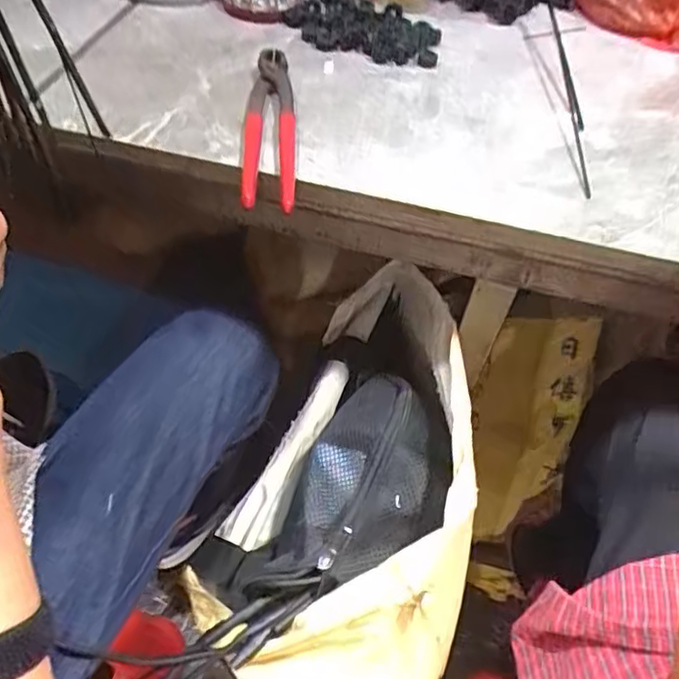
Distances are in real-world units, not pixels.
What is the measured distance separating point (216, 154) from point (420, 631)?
390 mm

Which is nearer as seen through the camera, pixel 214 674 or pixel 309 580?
pixel 309 580

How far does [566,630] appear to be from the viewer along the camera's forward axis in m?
0.469

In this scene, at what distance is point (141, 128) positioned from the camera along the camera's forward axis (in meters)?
0.487

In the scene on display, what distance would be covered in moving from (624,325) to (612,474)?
425 mm

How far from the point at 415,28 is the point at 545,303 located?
46.5cm

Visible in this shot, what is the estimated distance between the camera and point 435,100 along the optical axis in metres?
0.559

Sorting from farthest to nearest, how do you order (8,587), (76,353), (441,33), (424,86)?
(76,353), (441,33), (424,86), (8,587)

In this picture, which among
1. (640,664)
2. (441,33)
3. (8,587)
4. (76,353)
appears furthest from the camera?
(76,353)

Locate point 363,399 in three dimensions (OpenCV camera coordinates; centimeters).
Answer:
(2.2, 5.6, 56.7)

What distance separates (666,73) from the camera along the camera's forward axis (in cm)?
61.9

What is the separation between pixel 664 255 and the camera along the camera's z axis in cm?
44.1

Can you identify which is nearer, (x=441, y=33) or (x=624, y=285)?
(x=624, y=285)

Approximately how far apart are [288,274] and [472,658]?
681 millimetres

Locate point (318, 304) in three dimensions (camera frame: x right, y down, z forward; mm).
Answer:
(-35, -57, 1026)

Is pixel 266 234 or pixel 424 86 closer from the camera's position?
pixel 424 86

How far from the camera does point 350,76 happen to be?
1.881 ft

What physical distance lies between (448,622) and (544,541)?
0.479m

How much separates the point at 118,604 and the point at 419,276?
1.231ft

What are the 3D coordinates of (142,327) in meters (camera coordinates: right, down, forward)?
(-0.276, -0.016, 0.868)

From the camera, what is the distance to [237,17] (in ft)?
2.030

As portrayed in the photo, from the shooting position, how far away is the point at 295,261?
928mm

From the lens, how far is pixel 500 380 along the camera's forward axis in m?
0.938
